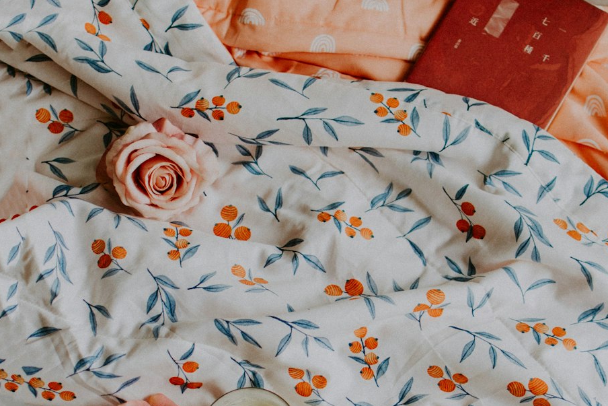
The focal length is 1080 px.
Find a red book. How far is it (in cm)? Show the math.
Location: (511, 41)
Edges: (418, 59), (605, 26)
Span in the image = sqrt((605 - 418)^2 + (59 - 26)^2) = 190 px
Physical span ≈ 17.9 cm
Distance = focal length * physical span / span in the image = 1080 * 17.9 / 190 = 101.7 cm
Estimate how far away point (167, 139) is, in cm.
94.1
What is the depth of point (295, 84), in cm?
96.9
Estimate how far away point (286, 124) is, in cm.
95.6
